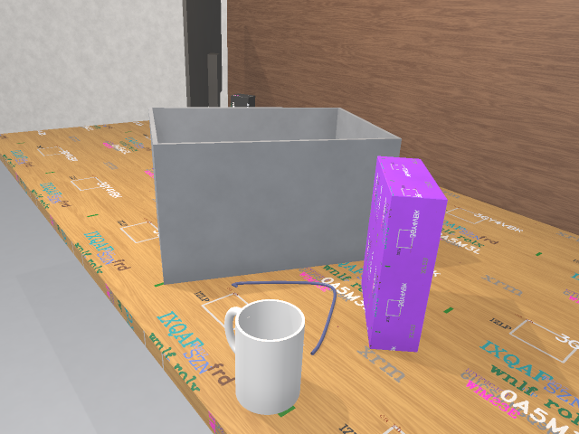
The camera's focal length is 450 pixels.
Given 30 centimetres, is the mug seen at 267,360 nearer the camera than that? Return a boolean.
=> false
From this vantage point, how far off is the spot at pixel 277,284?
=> 72.0 centimetres
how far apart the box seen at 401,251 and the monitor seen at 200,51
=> 83.6 centimetres
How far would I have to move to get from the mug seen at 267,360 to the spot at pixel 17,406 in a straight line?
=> 149.9 centimetres
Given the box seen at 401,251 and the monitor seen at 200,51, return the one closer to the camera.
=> the box
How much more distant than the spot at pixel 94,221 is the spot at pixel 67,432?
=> 57.0 centimetres
